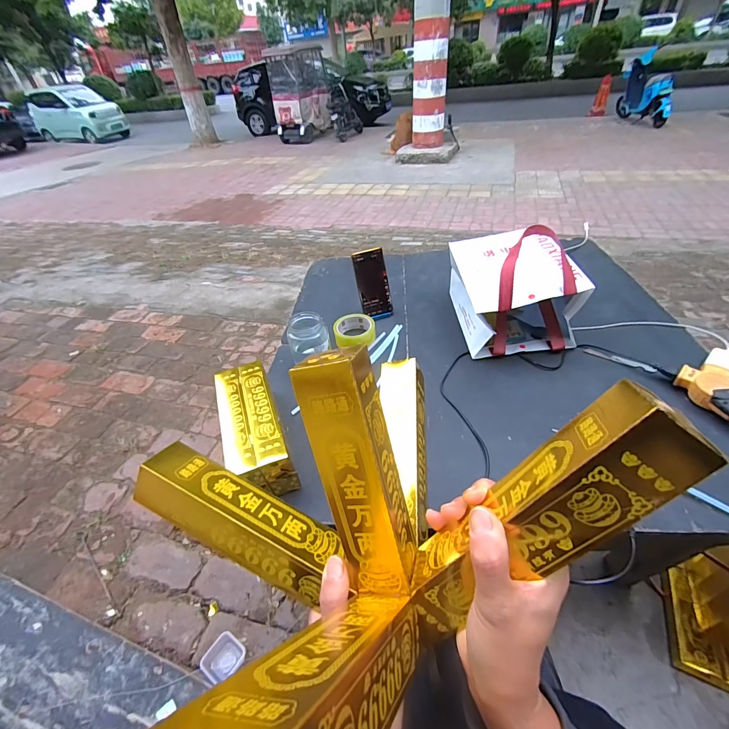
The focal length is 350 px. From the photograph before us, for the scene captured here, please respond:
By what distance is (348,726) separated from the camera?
0.427ft

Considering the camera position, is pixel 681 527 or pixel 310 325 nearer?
pixel 681 527

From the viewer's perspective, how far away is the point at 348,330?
2.706 feet

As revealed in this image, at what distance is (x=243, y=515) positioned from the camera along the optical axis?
0.29m

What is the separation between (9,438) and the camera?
4.324ft

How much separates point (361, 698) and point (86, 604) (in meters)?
1.13

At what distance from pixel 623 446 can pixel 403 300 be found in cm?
74.7

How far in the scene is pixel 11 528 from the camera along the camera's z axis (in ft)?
3.50

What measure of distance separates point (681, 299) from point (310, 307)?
1.94 metres

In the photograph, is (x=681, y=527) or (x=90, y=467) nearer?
(x=681, y=527)

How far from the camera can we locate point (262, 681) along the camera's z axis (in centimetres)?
13.0

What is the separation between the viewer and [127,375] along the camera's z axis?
1.52 metres

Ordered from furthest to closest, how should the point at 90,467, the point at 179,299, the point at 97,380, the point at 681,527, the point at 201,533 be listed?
1. the point at 179,299
2. the point at 97,380
3. the point at 90,467
4. the point at 681,527
5. the point at 201,533

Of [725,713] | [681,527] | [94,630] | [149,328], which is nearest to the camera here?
[681,527]

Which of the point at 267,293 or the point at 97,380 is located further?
the point at 267,293

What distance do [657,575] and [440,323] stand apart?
75.5cm

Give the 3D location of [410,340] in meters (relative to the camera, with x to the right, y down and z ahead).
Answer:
(0.103, -0.054, 0.777)

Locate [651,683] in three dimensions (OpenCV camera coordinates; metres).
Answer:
(0.548, 0.609, 0.669)

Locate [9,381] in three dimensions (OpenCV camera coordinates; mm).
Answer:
(-1590, 77, 1565)

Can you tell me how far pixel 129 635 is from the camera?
0.84m

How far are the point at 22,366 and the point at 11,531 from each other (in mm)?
913

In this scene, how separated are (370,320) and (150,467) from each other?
0.57 metres

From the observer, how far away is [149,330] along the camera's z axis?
1751 millimetres
